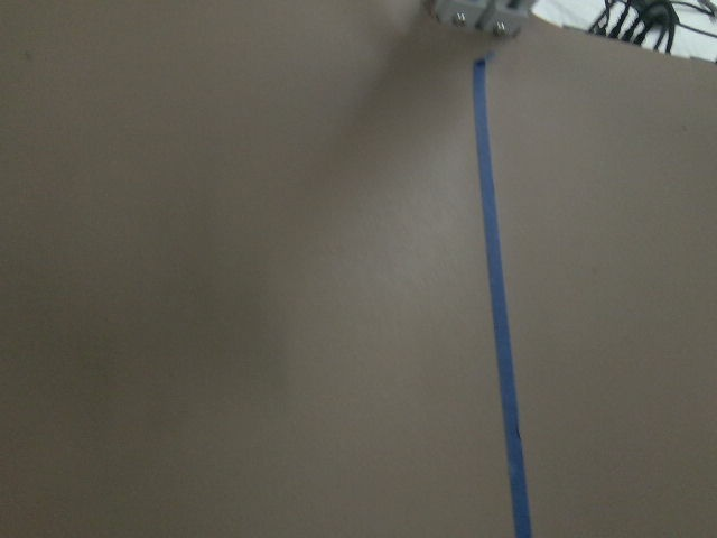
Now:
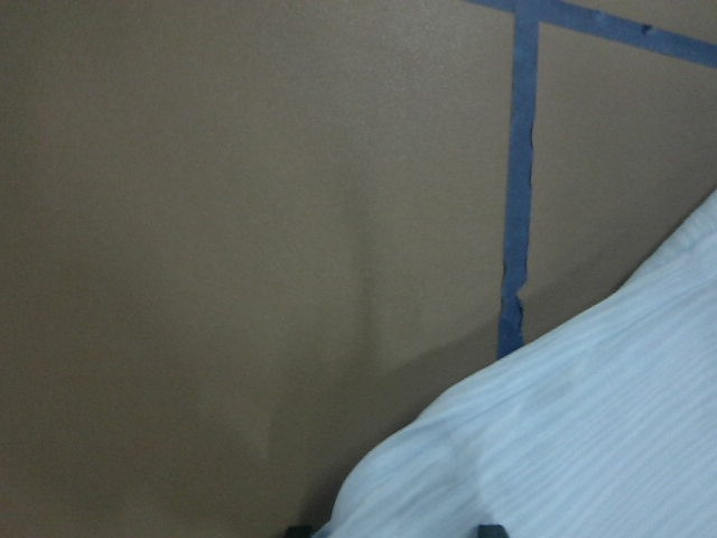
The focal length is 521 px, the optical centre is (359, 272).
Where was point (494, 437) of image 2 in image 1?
out of view
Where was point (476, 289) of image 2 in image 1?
out of view
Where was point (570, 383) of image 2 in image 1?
out of view
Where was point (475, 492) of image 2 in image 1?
out of view
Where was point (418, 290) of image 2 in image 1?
out of view
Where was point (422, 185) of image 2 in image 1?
out of view
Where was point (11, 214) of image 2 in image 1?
out of view
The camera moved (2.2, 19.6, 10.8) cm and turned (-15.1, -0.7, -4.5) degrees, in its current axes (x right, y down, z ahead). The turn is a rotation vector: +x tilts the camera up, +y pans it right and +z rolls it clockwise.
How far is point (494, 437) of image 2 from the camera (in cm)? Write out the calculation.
In image 1: out of view, so can't triangulate
Estimated depth: about 16.1 cm
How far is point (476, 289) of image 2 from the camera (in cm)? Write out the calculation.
In image 1: out of view, so can't triangulate
Estimated depth: about 17.1 cm
